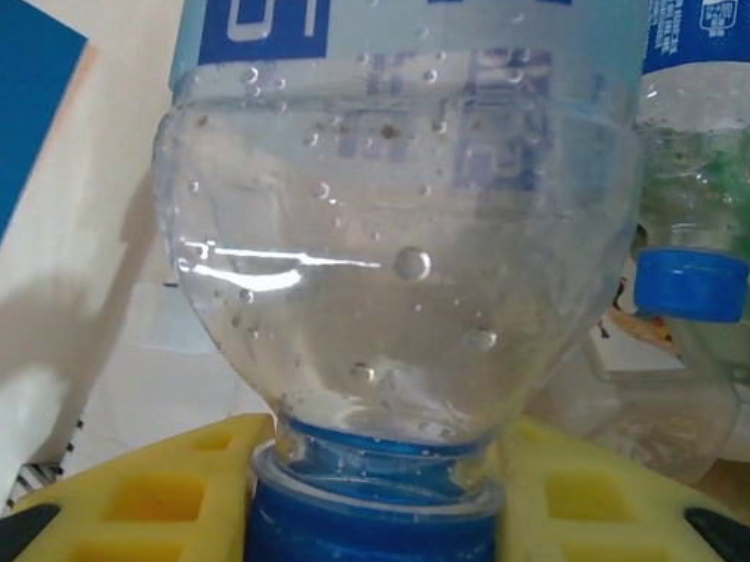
Q: To push the blue cap at (687, 284) out of the shot without it ever being centred, should the camera turn left or right?
A: Left
Q: Would the bottle at (734, 108) mostly fit inside a crop of the image's left half?
A: No
Q: If the two vertical halves of the frame changed places, would the bottle at (734, 108) be found to the left of the centre line?
A: Yes
